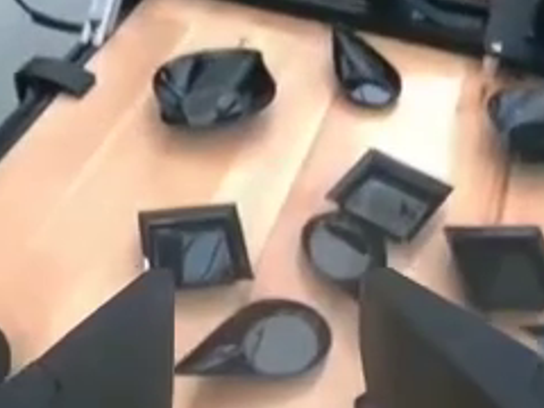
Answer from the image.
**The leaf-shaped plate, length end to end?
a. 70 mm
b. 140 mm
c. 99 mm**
a. 70 mm

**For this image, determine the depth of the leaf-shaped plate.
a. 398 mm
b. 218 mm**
a. 398 mm

